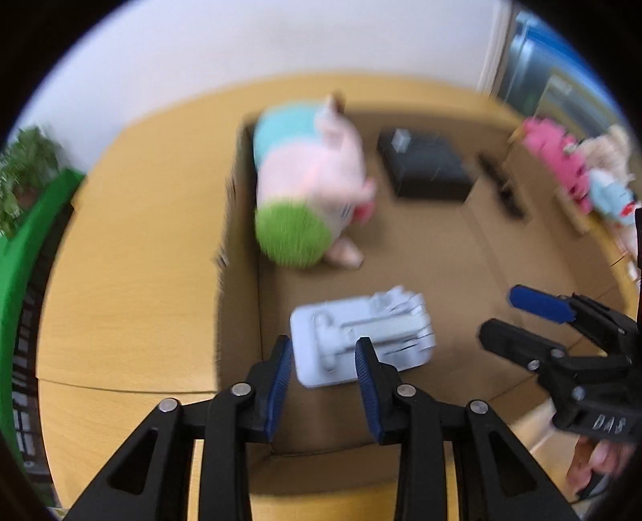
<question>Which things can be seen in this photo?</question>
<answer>A table, a cardboard box, plush toys, a black box, a white plastic object, a green plant and black grippers are in view.</answer>
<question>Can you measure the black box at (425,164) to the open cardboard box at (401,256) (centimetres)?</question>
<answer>11.9</answer>
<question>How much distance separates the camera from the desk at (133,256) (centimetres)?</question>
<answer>26.1</answer>
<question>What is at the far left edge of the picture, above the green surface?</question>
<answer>It is a leafy plant.</answer>
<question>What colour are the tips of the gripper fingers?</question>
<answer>Dark blue</answer>
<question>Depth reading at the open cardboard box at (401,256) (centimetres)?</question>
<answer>24.5</answer>
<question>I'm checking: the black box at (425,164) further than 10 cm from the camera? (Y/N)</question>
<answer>Y</answer>
